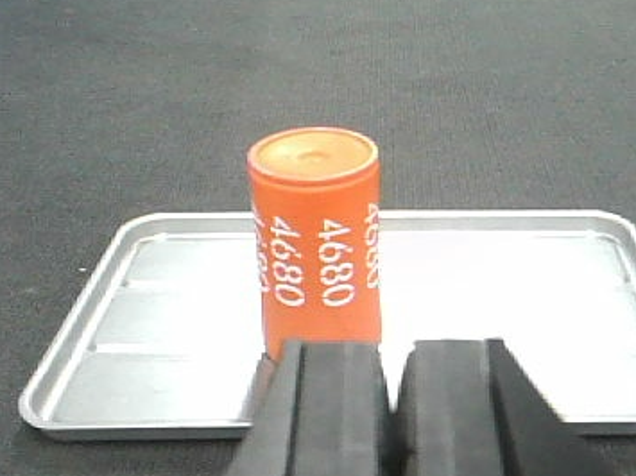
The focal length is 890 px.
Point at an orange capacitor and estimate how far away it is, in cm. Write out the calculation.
Location: (314, 178)
Opposite edges: (259, 246), (378, 234)
Apparent size = √((378 - 259)² + (246 - 234)²) = 120 px
Actual size ≈ 4.2 cm
Depth = focal length × actual size / apparent size = 890 × 4.2 / 120 = 31.1 cm
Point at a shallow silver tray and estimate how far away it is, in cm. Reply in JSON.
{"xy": [154, 353], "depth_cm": 33.5}
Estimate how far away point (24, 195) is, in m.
0.453
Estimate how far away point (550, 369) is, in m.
0.325
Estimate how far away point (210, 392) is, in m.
0.314
